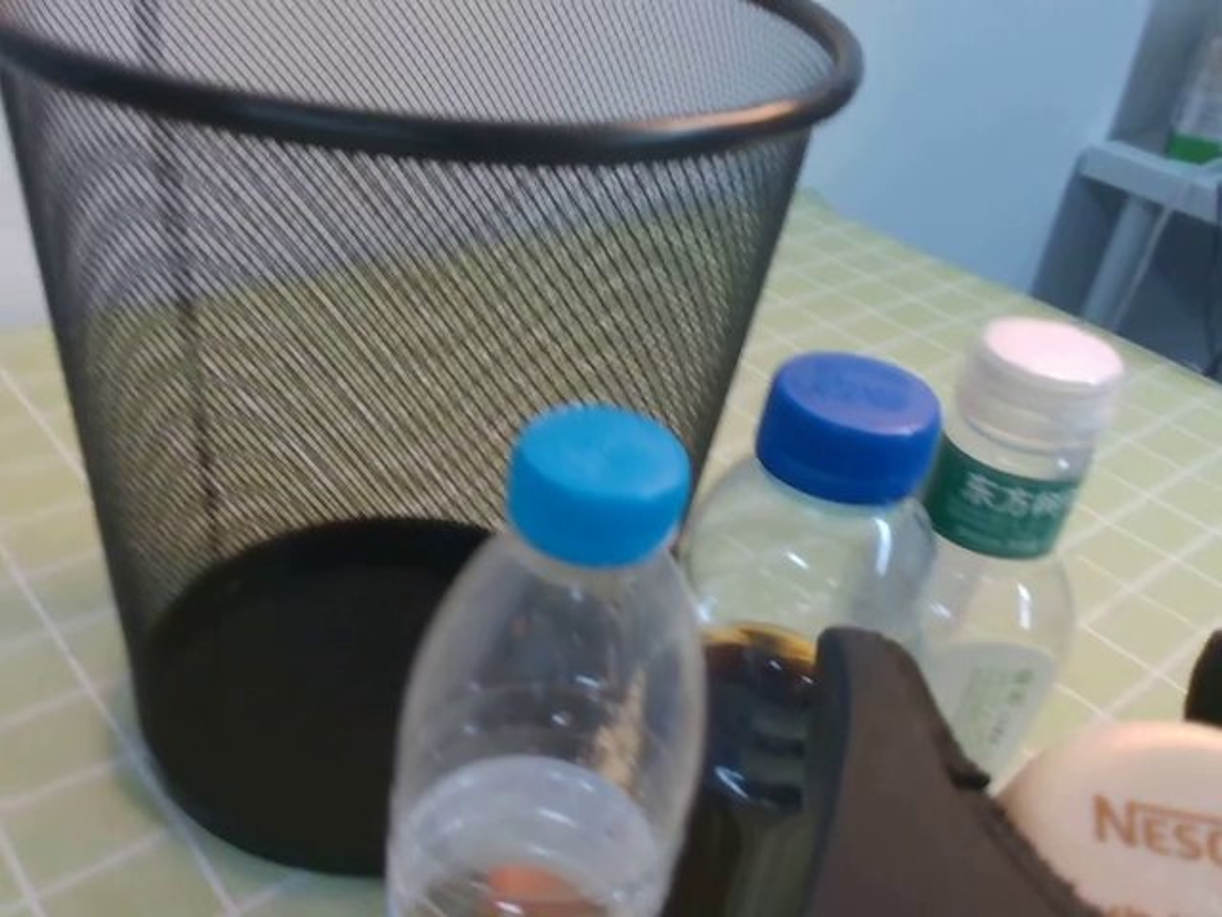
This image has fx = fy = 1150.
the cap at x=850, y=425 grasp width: 3.9 centimeters
